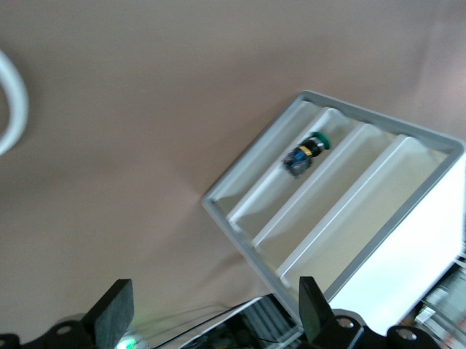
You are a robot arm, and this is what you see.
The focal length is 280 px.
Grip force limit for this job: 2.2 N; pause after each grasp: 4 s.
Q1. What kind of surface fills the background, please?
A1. A plain, smooth, beige-brown surface.

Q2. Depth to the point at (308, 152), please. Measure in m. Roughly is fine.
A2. Roughly 0.45 metres

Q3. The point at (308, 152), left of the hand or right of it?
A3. Right

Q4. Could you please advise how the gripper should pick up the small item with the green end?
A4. Approach it from above and close the fingers gently around its sides, keeping clear of the raised ridges next to it.

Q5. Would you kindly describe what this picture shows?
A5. A camera view with black gripper parts along the bottom edge shows a pale ridged tray with a grey rim, holding a small dark object with green and yellow parts, against a brownish surface.

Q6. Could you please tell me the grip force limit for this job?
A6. 2.2 N

